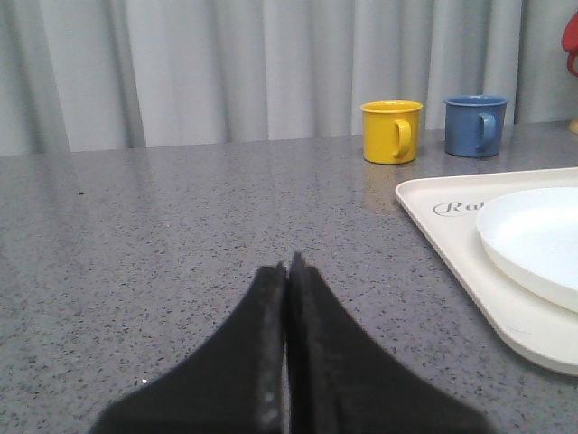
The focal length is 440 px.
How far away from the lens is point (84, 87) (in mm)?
685

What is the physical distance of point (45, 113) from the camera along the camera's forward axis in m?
0.71

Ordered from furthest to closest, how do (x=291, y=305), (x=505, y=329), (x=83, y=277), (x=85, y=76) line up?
1. (x=85, y=76)
2. (x=83, y=277)
3. (x=505, y=329)
4. (x=291, y=305)

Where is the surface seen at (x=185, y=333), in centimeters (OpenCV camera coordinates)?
(-6.2, 8.1, 26.3)

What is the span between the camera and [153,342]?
0.846ft

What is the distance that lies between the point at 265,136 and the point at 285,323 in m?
0.65

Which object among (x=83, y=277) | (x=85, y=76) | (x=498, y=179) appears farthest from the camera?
(x=85, y=76)

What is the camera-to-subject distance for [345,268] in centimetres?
32.3

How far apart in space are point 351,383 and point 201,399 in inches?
0.85

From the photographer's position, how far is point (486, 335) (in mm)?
246

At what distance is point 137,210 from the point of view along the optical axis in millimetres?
465

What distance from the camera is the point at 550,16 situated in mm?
697

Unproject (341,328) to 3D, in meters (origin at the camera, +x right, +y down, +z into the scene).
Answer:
(0.010, 0.025, 0.085)

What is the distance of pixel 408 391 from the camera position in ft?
0.21

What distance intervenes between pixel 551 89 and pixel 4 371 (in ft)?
2.67

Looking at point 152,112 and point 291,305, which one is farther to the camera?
point 152,112

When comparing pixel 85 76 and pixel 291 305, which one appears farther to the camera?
pixel 85 76

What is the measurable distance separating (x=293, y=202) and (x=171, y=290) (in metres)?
0.18

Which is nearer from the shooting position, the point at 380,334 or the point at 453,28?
the point at 380,334

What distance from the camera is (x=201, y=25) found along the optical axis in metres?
0.67

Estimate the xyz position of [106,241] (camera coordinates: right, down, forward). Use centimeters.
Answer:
(-16.2, 4.0, 39.4)

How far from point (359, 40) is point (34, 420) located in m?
0.64

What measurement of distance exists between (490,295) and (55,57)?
0.67 meters
